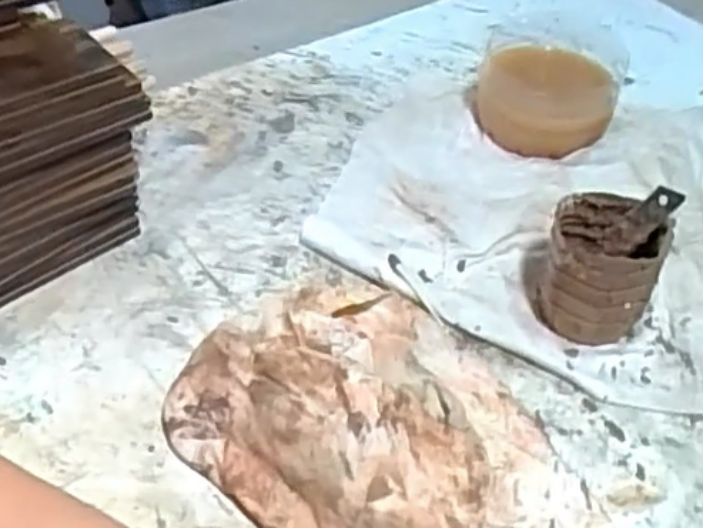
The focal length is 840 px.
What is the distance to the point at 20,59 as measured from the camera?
46.9cm

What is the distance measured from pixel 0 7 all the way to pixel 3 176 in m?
0.096

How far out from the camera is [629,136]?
611mm

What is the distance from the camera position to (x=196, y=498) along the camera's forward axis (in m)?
0.437

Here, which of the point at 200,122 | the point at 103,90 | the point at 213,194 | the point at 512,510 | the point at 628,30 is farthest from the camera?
the point at 628,30

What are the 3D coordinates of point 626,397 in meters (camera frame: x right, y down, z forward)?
(0.159, 0.077, 0.488)

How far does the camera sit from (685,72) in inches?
28.99

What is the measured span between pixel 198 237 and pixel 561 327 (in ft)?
0.805

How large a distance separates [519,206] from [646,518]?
0.225m

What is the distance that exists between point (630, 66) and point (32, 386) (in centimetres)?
55.0

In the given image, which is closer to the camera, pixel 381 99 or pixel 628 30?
pixel 381 99

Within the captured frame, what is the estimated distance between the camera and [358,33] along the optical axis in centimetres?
78.6

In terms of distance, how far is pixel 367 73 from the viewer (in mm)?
725

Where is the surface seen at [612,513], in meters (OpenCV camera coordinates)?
(0.135, 0.129, 0.437)

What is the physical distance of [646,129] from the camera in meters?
0.622

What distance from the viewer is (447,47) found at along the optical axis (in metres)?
0.762

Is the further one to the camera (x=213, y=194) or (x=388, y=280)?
(x=213, y=194)

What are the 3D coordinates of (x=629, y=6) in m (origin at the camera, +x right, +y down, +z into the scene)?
(0.262, -0.243, 0.797)

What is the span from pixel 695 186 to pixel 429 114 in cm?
20.9

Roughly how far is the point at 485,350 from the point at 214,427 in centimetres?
17.3

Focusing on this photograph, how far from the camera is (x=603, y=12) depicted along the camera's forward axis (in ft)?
2.589

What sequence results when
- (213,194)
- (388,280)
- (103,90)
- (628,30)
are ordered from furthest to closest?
(628,30) > (213,194) > (388,280) > (103,90)

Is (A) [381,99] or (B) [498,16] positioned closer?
(A) [381,99]
